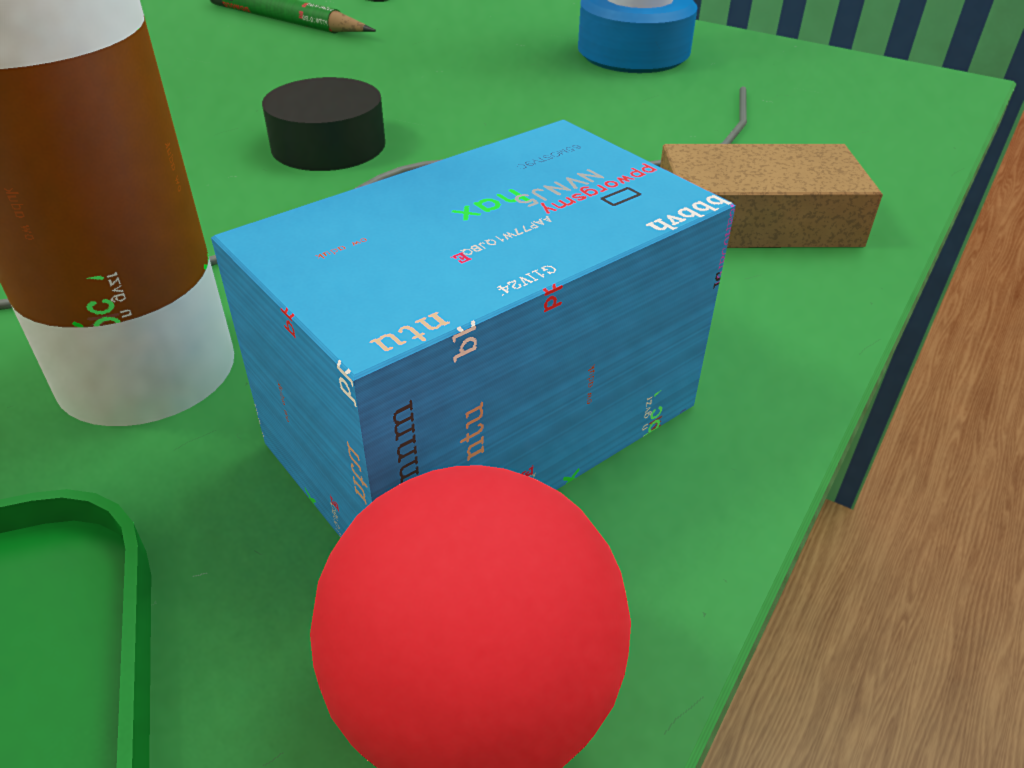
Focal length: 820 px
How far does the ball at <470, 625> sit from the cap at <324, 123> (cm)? roughly 30.8 cm
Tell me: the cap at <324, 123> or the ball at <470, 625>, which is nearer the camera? the ball
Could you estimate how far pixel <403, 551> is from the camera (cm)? roughly 15.1 cm
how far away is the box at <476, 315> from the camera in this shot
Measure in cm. roughly 18.6 cm
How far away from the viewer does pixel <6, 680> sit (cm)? roughly 19.7 cm
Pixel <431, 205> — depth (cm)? roughly 22.5 cm
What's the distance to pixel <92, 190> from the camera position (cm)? roughly 21.8 cm
